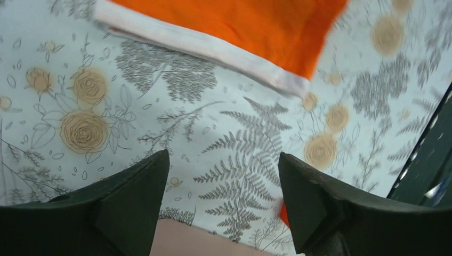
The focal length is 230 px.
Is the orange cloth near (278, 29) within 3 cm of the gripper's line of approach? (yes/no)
no
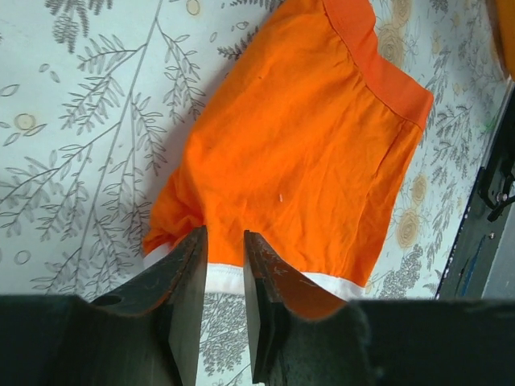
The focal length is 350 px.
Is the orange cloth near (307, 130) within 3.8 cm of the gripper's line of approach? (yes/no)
no
